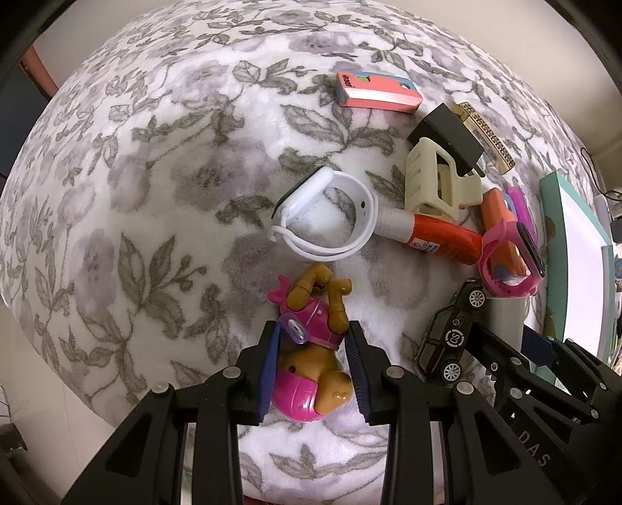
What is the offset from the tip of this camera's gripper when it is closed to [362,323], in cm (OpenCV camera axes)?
(3.2, -0.1, 0.7)

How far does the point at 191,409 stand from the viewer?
6.3cm

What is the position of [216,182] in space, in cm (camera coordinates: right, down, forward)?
(-6.3, -5.7, 14.4)

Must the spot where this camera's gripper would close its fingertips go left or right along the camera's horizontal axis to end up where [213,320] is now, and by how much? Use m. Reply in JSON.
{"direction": "left", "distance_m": 0.057}

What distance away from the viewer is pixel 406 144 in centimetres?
15.9

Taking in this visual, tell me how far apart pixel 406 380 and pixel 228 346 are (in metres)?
0.101

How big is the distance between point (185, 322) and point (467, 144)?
233mm

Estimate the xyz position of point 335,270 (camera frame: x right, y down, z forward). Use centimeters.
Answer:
(1.5, 0.2, 14.1)

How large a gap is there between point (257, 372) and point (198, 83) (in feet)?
0.798

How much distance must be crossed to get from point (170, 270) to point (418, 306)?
16.0 cm

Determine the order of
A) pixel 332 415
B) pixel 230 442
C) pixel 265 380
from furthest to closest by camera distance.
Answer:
1. pixel 332 415
2. pixel 265 380
3. pixel 230 442

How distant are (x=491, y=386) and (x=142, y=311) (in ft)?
0.875

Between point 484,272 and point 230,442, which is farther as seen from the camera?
point 484,272

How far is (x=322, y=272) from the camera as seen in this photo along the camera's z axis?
122 millimetres

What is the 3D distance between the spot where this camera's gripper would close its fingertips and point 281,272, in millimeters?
37

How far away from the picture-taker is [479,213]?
0.156 meters

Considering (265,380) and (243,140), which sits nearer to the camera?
(265,380)

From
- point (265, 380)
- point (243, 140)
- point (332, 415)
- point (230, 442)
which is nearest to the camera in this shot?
point (230, 442)

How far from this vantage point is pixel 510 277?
0.128 metres

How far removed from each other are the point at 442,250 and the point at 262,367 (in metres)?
0.120

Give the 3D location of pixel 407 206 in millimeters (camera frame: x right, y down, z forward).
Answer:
(63, -39, 141)

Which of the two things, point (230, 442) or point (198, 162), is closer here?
point (230, 442)

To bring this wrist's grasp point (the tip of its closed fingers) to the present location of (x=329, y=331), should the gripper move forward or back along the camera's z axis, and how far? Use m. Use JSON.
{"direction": "back", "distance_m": 0.018}

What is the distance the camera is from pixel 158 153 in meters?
0.145

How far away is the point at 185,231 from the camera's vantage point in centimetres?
13.9

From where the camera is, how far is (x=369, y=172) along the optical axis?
0.500 feet

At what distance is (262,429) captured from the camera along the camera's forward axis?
12.4cm
